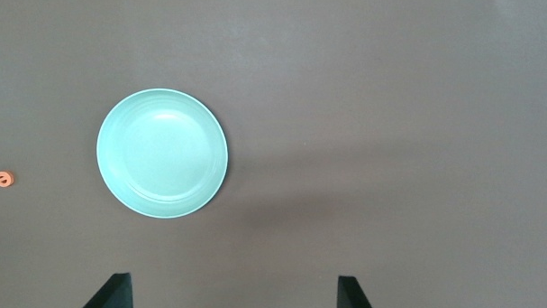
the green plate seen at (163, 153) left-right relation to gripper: Left
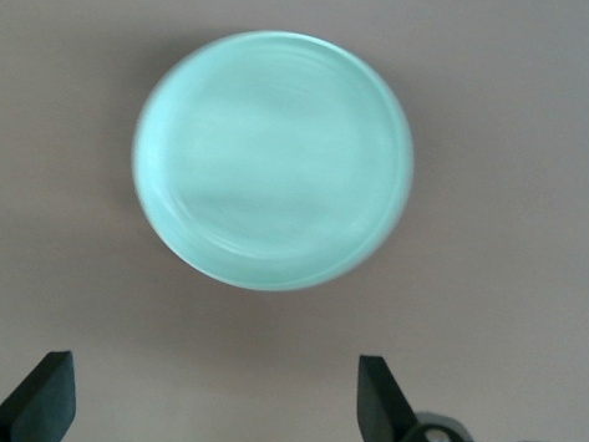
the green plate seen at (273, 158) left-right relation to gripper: Right
